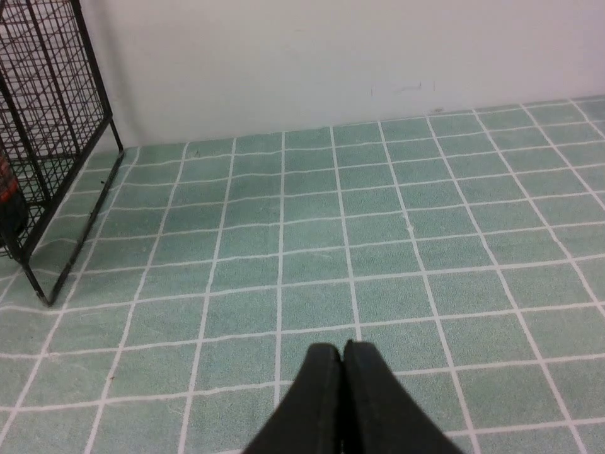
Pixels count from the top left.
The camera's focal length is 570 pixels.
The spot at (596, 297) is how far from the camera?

340 millimeters

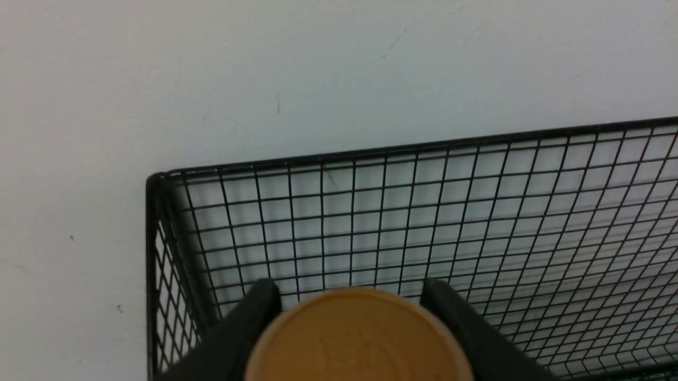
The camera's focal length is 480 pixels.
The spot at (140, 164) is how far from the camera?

180 millimeters

